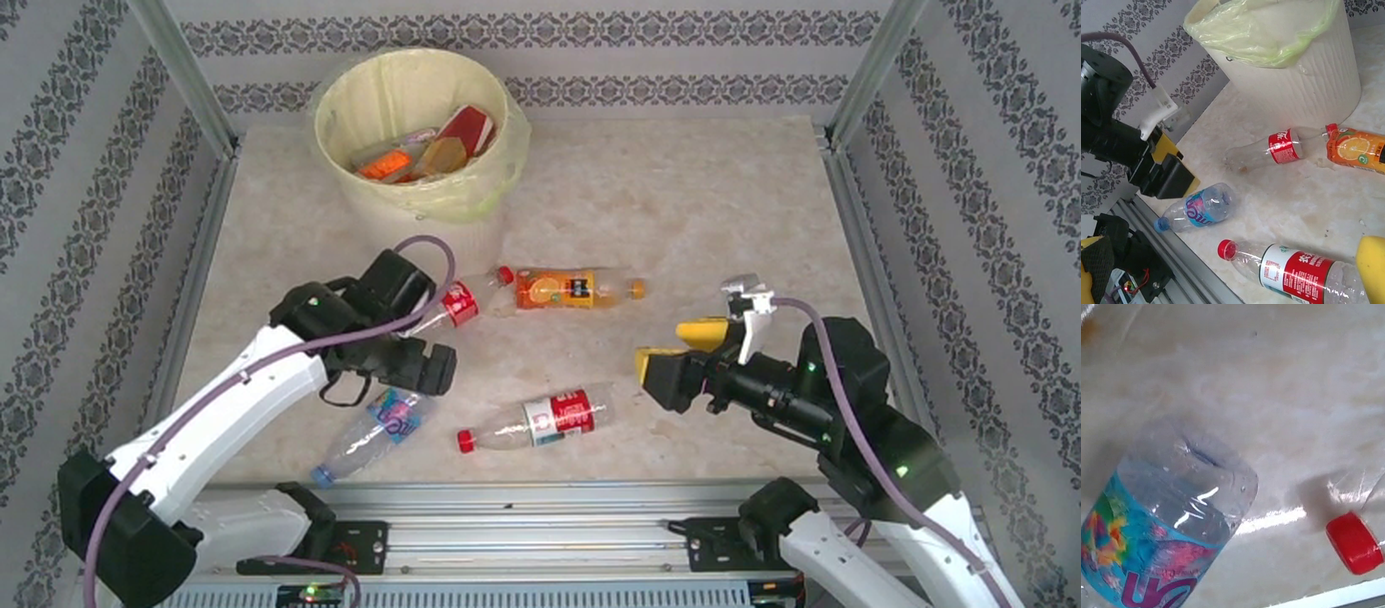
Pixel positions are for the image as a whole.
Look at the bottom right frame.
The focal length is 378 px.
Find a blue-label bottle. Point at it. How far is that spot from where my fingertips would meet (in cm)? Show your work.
Where the fingertips would meet: pixel (1201, 567), depth ~ 9.4 cm
Blue-label bottle: pixel (1153, 553), depth ~ 16.7 cm
Ahead = object depth - fingertip depth = 16.7 - 9.4 = 7.3 cm
Right of the fingertips ~ -2.1 cm
Down from the fingertips ~ 2.0 cm
Total distance = sqrt(ahead**2 + right**2 + down**2) = sqrt(7.3**2 + (-2.1)**2 + 2.0**2) = 7.9 cm
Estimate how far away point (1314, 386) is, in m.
0.23
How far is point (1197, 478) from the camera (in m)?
0.18
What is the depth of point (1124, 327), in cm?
22.3
